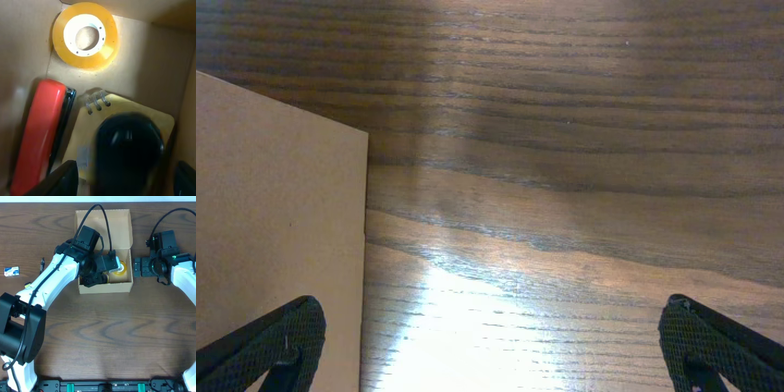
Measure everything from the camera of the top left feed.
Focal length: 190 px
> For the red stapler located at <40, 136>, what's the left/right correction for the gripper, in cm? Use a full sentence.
To line the gripper up with the red stapler located at <40, 136>, it needs to move 6.3 centimetres to the left.
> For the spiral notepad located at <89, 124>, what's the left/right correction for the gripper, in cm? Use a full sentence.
To line the gripper up with the spiral notepad located at <89, 124>, it needs to move 2.9 centimetres to the left.
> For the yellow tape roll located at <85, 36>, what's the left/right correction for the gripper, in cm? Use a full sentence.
To line the gripper up with the yellow tape roll located at <85, 36>, it needs to move 3.4 centimetres to the left.
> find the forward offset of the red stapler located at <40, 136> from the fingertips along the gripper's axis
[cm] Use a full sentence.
Looking down the gripper's axis, the fingertips are behind the red stapler located at <40, 136> by 4.6 centimetres.
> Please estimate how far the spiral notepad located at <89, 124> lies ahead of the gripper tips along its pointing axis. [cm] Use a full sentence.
Only counting the approach direction, the spiral notepad located at <89, 124> is forward of the fingertip plane by 6.9 centimetres.
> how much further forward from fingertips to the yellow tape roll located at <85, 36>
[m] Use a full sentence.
Measured along the approach axis, the fingertips are short of the yellow tape roll located at <85, 36> by 0.104 metres.
